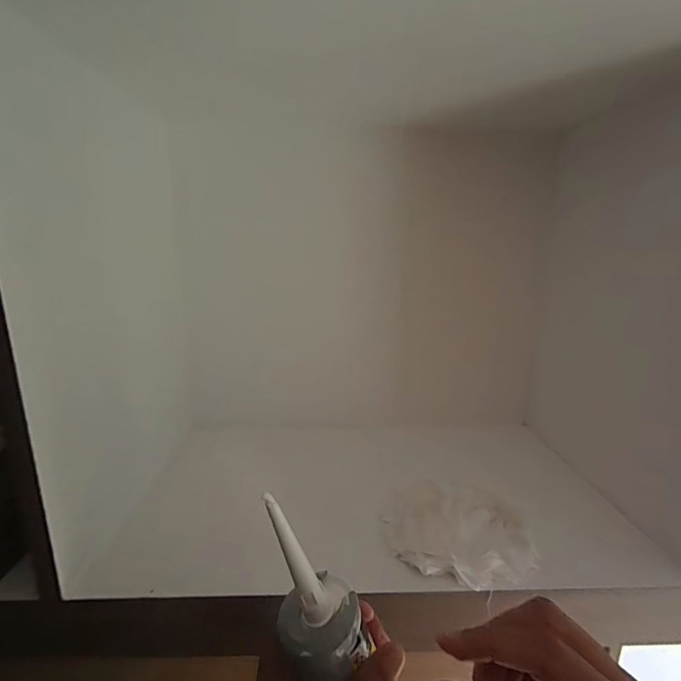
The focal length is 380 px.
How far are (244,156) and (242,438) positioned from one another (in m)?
0.47

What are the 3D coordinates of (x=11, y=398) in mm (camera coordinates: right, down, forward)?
(-273, 48, 320)

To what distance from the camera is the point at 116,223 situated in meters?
0.48

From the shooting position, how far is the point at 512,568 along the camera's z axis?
41.6 centimetres

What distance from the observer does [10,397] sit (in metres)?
0.32

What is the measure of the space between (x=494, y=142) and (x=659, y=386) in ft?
1.51

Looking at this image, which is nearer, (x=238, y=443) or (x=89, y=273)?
(x=89, y=273)

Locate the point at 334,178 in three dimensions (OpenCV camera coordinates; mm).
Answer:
(-11, -298, 708)

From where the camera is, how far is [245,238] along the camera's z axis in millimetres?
663

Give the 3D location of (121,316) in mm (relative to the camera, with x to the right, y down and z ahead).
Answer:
(-294, -32, 516)

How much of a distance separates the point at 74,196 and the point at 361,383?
53.3 cm

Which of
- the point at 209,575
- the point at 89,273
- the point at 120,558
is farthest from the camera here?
the point at 209,575

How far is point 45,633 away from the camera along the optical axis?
676 millimetres

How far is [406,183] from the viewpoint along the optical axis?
72.2 centimetres

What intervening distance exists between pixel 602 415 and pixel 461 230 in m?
0.39

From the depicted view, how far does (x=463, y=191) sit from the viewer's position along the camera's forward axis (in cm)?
70.6

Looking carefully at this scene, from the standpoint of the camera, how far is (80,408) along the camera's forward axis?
0.48 m

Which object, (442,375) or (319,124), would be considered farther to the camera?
(442,375)

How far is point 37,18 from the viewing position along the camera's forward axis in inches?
13.39

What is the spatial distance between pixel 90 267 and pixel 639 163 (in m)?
0.74

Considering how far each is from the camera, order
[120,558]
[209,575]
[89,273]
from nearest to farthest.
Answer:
[89,273] → [120,558] → [209,575]

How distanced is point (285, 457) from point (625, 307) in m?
0.59

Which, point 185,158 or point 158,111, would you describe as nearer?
point 158,111
